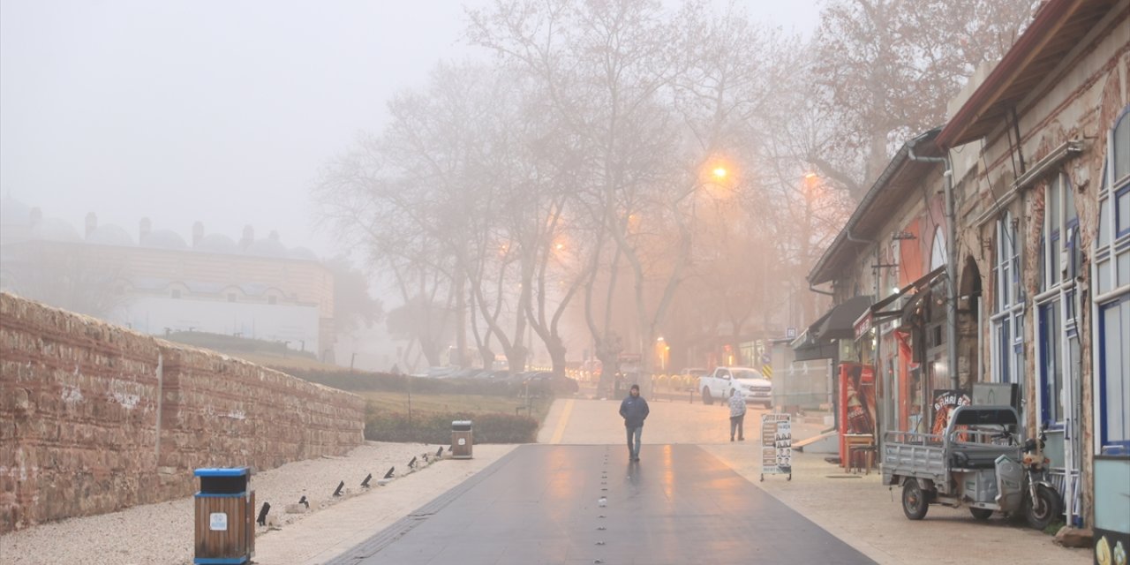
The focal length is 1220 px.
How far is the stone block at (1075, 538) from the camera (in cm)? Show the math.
Opposite edges: (1054, 535), (1093, 538)
Actual size ≈ 39.1 cm
Apparent size = √((1093 - 1054)² + (538 - 535)²) = 39 px
Depth = focal length × actual size / apparent size = 1220 × 39.1 / 39 = 1223.1 cm
